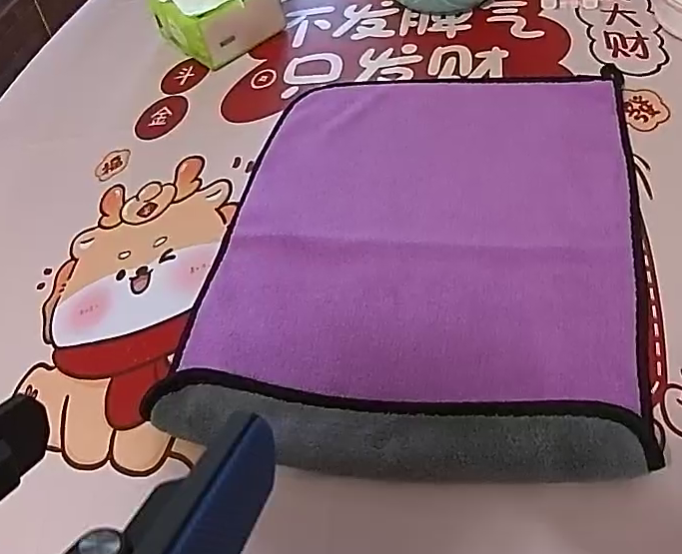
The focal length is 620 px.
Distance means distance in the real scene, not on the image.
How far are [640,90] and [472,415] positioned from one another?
33.4cm

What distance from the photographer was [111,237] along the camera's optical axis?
1.593ft

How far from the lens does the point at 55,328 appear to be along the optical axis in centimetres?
44.1

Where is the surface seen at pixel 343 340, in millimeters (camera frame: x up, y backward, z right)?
(-39, -375, 1)

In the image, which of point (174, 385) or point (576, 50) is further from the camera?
point (576, 50)

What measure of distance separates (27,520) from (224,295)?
0.21m

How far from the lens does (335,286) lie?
15.75 inches

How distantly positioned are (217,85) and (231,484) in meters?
0.54

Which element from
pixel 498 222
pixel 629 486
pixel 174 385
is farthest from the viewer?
pixel 498 222

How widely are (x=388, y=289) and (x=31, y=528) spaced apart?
294 millimetres

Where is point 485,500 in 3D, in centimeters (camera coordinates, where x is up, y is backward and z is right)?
(-11.9, -30.2, 7.2)

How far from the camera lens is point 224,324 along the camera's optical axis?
1.314ft

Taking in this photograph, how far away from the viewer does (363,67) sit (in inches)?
21.67

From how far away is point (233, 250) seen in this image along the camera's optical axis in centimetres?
43.9

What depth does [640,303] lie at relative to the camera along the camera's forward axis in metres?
0.34

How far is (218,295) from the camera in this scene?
0.42m

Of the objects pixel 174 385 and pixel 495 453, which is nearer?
pixel 495 453

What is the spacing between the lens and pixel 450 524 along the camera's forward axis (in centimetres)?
29.9

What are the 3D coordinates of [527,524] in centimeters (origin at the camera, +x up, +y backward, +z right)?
(-13.0, -28.8, 9.1)

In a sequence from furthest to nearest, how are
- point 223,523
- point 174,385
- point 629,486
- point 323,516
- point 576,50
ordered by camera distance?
point 576,50 → point 174,385 → point 323,516 → point 629,486 → point 223,523

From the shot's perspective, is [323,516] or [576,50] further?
[576,50]

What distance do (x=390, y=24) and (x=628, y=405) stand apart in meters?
0.45

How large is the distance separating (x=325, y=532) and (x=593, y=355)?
0.18 metres
